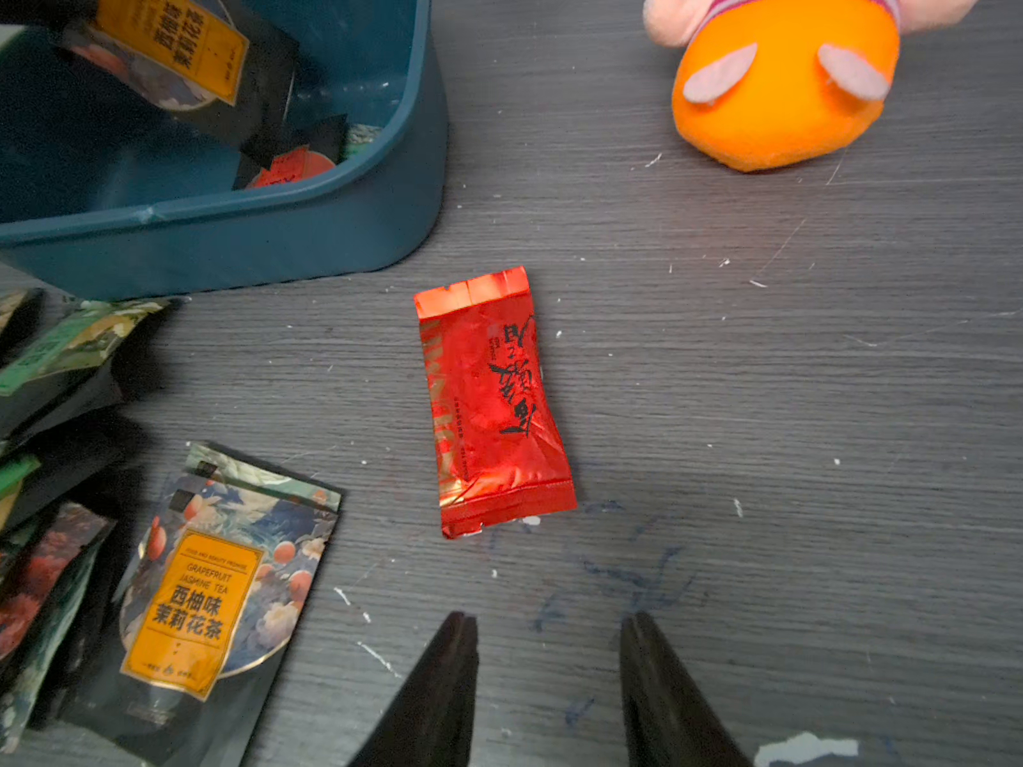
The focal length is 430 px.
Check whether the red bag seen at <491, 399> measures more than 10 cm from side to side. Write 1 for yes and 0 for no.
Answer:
0
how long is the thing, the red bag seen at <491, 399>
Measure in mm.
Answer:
101
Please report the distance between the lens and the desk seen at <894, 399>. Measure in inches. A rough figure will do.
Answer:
7
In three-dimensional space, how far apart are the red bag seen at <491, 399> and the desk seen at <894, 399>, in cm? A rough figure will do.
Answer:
16
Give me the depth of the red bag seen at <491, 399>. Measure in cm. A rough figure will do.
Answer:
18
